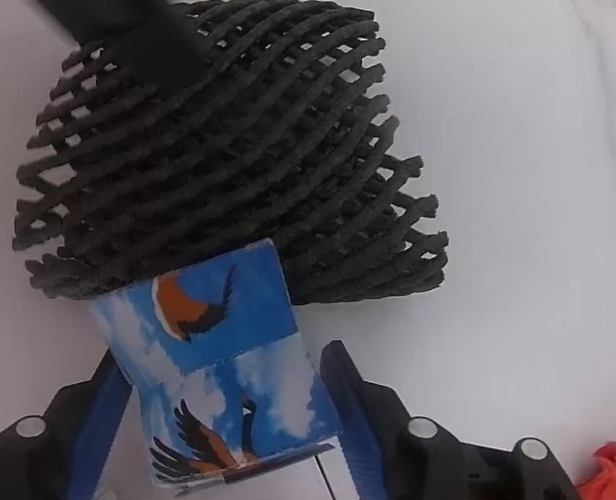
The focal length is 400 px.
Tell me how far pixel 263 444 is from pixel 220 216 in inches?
2.34

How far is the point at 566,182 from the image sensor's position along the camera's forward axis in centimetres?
17.5

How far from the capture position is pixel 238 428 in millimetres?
92

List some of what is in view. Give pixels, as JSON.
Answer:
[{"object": "net", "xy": [226, 160]}]

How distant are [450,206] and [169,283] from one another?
0.381 ft

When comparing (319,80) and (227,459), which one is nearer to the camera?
(227,459)

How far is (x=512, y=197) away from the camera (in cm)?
16.6

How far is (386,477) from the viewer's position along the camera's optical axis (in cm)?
7.2

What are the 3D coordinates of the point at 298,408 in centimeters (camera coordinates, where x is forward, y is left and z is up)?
(9.6, 0.1, -4.0)

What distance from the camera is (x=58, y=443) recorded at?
6.4cm

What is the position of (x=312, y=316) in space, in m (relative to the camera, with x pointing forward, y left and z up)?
(0.142, -0.002, -0.023)

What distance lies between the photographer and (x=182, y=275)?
9.7 cm

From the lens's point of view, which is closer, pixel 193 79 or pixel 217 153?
pixel 193 79

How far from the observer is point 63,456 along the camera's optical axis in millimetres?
63

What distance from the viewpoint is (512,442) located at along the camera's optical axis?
14.9 cm

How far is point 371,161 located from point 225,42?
0.182ft

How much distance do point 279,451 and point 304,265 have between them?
49mm

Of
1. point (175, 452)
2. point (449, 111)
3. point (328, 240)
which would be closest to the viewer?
point (175, 452)
